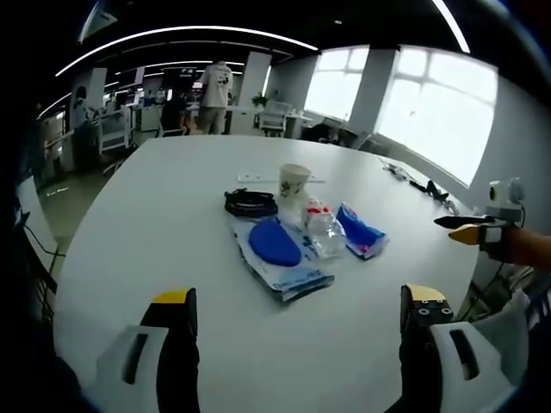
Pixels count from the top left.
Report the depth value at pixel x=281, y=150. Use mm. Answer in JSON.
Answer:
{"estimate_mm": 833}
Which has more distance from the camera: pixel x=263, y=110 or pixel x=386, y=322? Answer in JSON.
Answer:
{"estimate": "pixel x=263, y=110"}
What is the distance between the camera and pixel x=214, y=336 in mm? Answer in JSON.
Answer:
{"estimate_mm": 162}
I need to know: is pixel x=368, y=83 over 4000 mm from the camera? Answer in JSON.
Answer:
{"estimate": false}
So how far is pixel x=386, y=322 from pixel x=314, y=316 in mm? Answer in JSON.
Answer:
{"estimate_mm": 120}
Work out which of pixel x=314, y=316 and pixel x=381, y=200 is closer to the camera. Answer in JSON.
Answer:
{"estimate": "pixel x=314, y=316"}
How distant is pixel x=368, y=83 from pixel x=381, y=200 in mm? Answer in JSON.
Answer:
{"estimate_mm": 2928}
